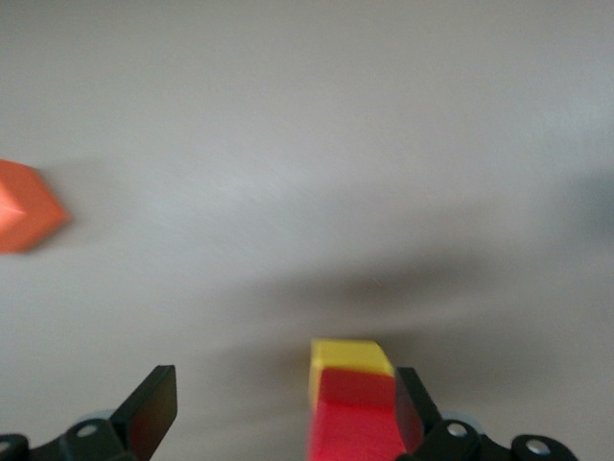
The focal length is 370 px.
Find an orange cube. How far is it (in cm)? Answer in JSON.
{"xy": [26, 206], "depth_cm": 24.4}
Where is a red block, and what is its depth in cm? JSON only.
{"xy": [354, 423], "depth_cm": 19.3}
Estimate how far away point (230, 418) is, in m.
0.281
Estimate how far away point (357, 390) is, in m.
0.212
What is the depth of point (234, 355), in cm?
28.0
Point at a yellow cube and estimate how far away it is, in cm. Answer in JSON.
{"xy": [350, 354], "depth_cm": 25.8}
